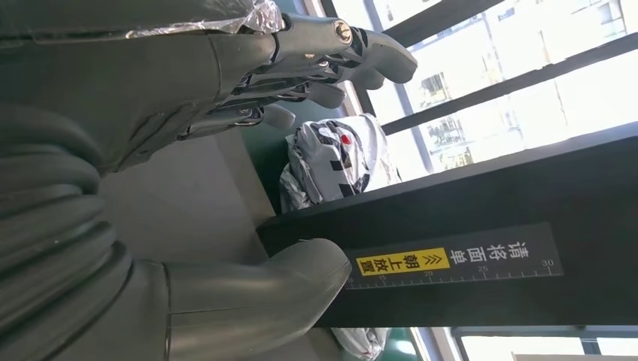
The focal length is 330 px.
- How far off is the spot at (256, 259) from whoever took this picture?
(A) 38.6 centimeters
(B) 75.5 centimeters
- (A)
